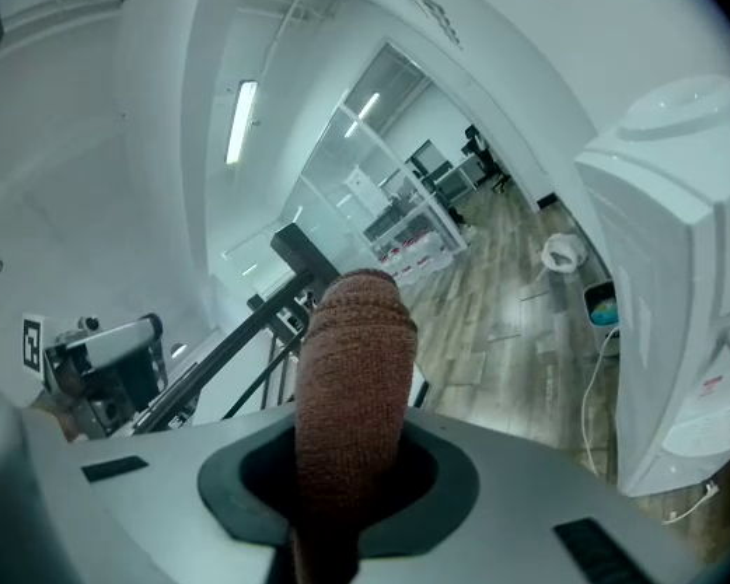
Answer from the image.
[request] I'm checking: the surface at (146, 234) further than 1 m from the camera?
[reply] yes
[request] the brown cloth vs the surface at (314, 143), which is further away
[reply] the surface at (314, 143)
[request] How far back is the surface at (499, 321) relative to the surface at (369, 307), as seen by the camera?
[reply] about 1.20 m
